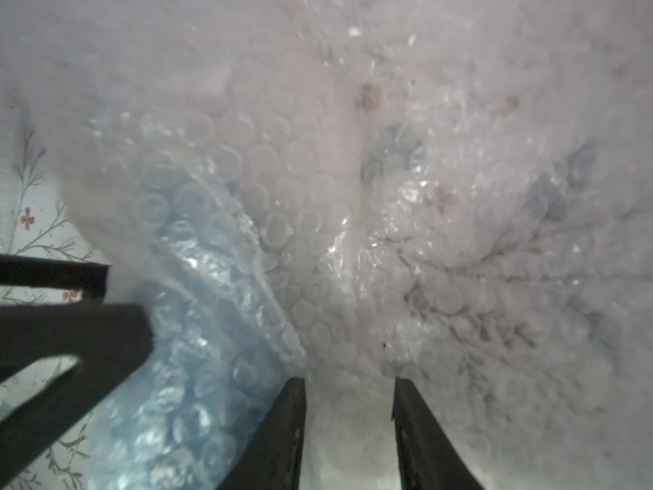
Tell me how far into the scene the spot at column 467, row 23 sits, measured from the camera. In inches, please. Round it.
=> about 4 in
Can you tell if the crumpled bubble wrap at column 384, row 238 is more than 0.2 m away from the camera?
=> nope
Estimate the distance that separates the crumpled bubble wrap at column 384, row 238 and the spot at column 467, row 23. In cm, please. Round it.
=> about 8 cm
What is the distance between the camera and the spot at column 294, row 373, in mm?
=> about 106 mm
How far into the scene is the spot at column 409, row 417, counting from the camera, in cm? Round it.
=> about 7 cm
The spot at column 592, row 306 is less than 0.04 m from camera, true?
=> nope
